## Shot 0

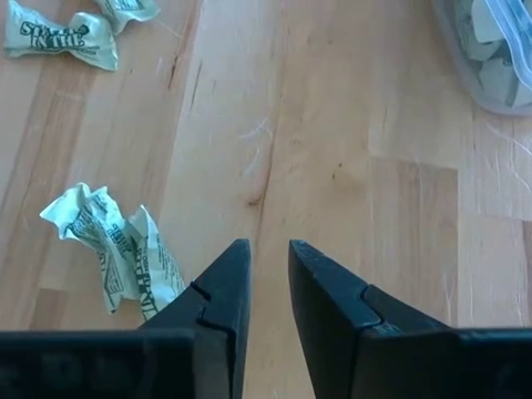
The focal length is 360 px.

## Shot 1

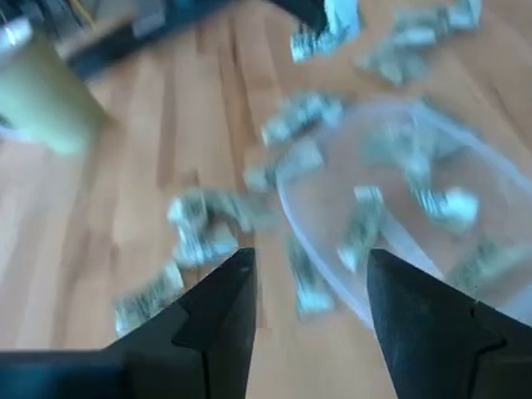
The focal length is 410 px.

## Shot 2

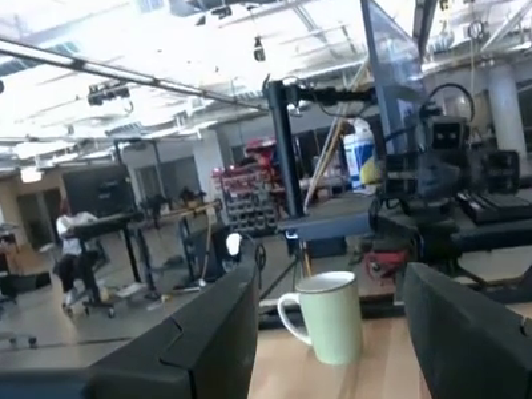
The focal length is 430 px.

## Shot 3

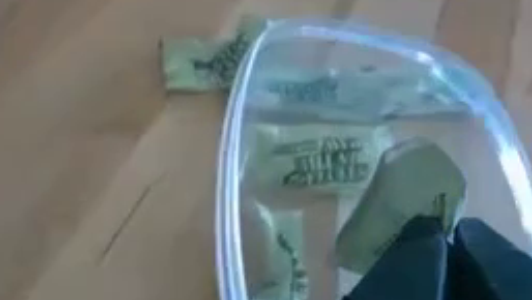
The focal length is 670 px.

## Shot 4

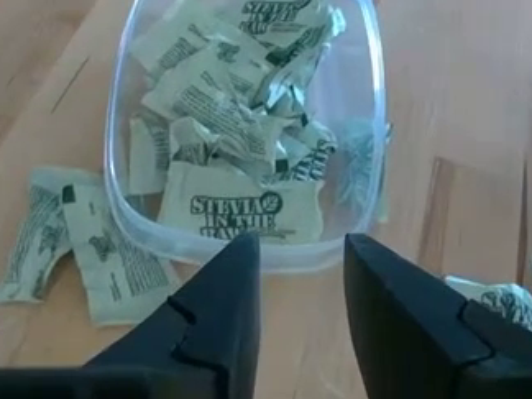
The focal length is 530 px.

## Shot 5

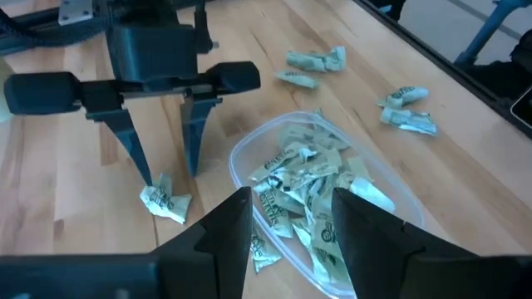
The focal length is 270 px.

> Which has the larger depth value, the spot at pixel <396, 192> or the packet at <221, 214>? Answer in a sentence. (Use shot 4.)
Measured from the camera, the farther of the spot at pixel <396, 192> and the packet at <221, 214> is the spot at pixel <396, 192>.
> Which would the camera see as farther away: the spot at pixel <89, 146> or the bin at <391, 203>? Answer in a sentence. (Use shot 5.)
Of the two, the spot at pixel <89, 146> and the bin at <391, 203>, the farther is the spot at pixel <89, 146>.
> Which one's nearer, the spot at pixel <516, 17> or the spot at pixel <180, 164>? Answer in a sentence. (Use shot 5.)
From the camera's viewpoint, the closer of the spot at pixel <516, 17> and the spot at pixel <180, 164> is the spot at pixel <180, 164>.
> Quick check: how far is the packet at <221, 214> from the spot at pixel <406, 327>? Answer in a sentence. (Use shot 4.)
As the crow flies, the packet at <221, 214> to the spot at pixel <406, 327> is 12.2 centimetres.
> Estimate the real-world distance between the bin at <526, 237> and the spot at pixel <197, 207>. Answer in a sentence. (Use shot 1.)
The distance of the bin at <526, 237> from the spot at pixel <197, 207> is about 21.5 centimetres.
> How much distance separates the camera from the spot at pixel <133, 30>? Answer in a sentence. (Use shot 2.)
The scene depth at the spot at pixel <133, 30> is 395.7 centimetres.
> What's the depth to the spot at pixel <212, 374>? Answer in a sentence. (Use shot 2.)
The spot at pixel <212, 374> appears at a camera distance of 6.6 centimetres.
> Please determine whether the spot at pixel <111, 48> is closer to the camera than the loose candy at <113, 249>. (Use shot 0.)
No.
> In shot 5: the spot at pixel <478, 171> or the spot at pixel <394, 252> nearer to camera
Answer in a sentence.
Weighing the spot at pixel <478, 171> against the spot at pixel <394, 252> for camera distance, the nearer is the spot at pixel <394, 252>.
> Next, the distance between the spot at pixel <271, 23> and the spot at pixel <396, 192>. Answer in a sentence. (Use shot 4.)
The straight-line distance between the spot at pixel <271, 23> and the spot at pixel <396, 192> is 9.0 centimetres.
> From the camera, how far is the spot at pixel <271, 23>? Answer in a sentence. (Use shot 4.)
The photo places the spot at pixel <271, 23> at a depth of 21.5 centimetres.
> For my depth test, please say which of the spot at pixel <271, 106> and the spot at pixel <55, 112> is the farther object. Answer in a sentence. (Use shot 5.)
Comparing the spot at pixel <55, 112> and the spot at pixel <271, 106>, the more distant object is the spot at pixel <271, 106>.
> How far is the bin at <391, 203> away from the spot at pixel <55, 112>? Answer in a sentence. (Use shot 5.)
The Euclidean distance from the bin at <391, 203> to the spot at pixel <55, 112> measures 24.7 centimetres.
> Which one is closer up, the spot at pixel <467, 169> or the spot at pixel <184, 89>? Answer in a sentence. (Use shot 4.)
Weighing the spot at pixel <467, 169> against the spot at pixel <184, 89> for camera distance, the nearer is the spot at pixel <184, 89>.
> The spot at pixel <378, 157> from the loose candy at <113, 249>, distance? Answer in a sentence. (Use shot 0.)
The distance of the spot at pixel <378, 157> from the loose candy at <113, 249> is about 12.4 centimetres.
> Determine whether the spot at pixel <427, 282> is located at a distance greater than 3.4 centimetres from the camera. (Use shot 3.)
Yes.
